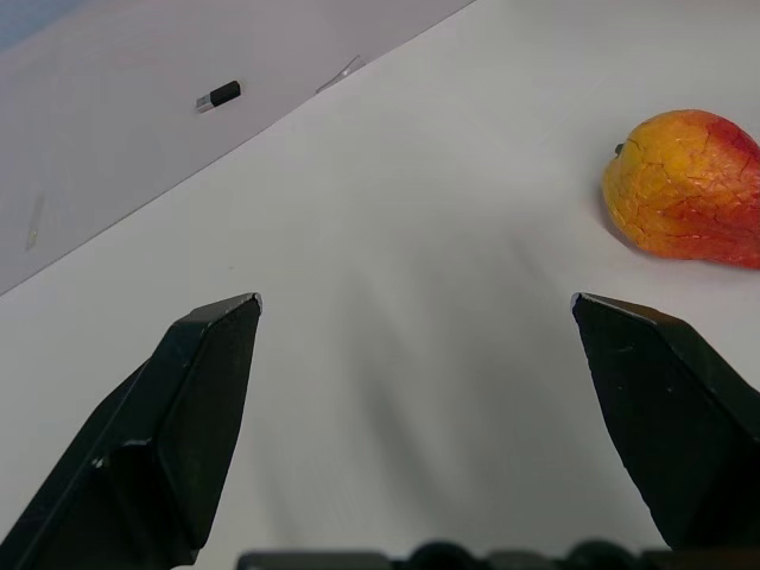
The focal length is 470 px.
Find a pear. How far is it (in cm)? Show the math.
Pixel: (689, 183)
Edge pixels: (680, 111), (680, 259)
Span in the image = 259 - 111 = 148 px
Physical span ~ 5.4 cm
Depth = focal length * physical span / span in the image = 470 * 5.4 / 148 = 17.1 cm
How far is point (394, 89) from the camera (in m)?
0.29
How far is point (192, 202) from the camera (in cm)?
30.6
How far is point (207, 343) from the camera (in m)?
0.07
